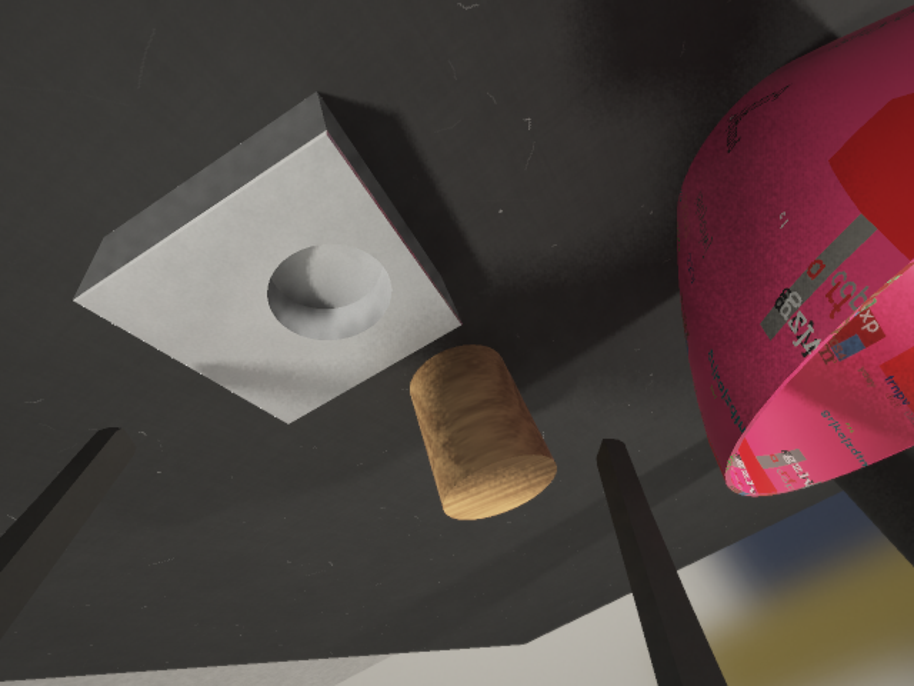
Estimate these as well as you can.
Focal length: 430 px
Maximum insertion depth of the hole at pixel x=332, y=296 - 1.4 centimetres
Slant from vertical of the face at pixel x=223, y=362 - 90°
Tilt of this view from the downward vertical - 48°
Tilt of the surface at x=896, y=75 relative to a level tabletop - 63°
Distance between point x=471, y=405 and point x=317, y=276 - 7.2 centimetres
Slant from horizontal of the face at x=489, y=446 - 90°
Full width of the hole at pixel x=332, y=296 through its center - 3.1 centimetres
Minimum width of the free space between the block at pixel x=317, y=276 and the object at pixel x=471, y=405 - 3.5 centimetres
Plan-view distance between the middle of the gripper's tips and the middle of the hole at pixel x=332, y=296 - 1.3 centimetres
